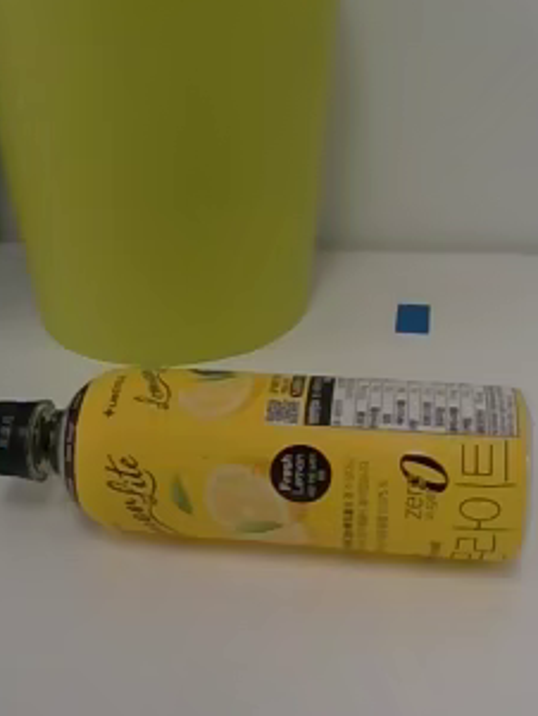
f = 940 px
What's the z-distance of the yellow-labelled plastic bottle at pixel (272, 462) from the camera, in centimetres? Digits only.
32.5
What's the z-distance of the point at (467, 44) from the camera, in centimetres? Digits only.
56.3
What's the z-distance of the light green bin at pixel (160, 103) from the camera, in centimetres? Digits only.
41.4
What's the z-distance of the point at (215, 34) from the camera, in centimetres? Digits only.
40.1
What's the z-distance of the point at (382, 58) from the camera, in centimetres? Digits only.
57.3
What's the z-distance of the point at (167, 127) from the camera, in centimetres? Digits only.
42.0
